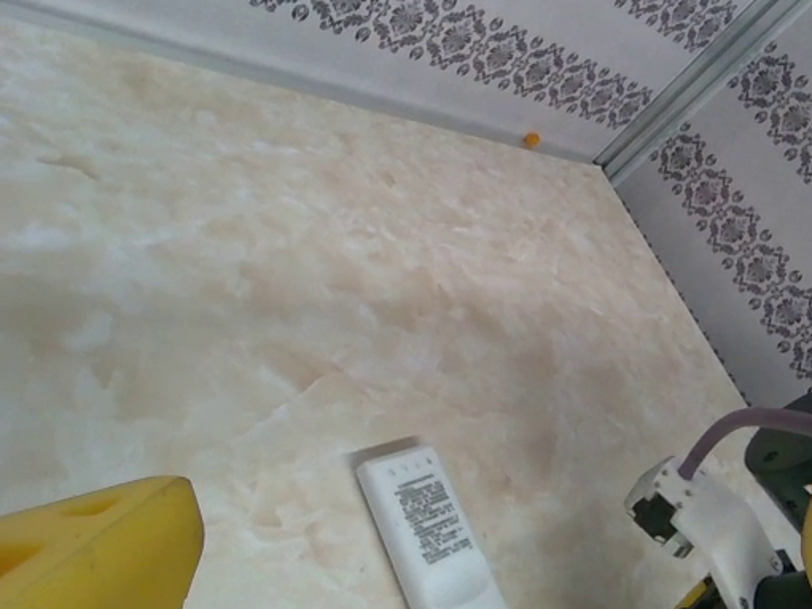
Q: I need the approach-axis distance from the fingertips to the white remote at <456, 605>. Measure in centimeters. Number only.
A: 14
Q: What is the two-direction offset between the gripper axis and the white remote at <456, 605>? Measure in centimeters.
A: left by 2, then down by 20
